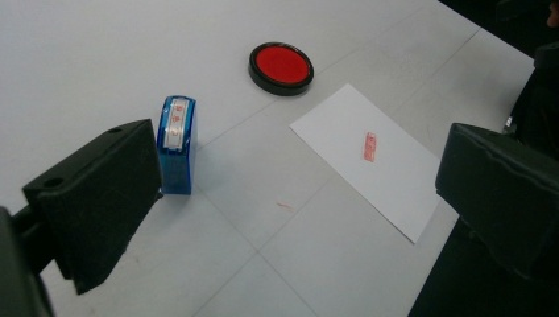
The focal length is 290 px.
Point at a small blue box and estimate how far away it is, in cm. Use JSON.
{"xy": [177, 135], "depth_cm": 17.3}
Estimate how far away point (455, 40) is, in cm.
44.6
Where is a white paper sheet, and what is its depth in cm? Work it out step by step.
Location: (393, 180)
Edges: (321, 103), (434, 209)
Size in the image = √((434 − 321)² + (209 − 103)²) = 155 px
Actual size ≈ 14.8 cm
Depth = focal length × actual size / size in the image = 290 × 14.8 / 155 = 27.7 cm
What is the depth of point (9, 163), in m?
0.192
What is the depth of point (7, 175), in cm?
18.7
